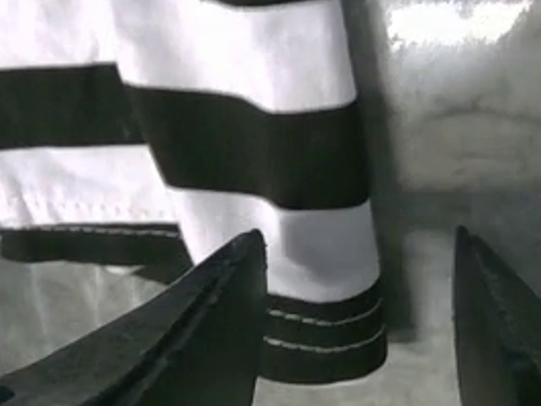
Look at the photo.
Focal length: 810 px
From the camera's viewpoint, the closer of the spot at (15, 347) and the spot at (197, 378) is the spot at (197, 378).
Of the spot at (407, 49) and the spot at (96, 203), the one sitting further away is the spot at (96, 203).
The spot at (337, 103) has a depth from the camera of 143mm.
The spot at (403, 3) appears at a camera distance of 132mm.
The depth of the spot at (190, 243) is 174mm.
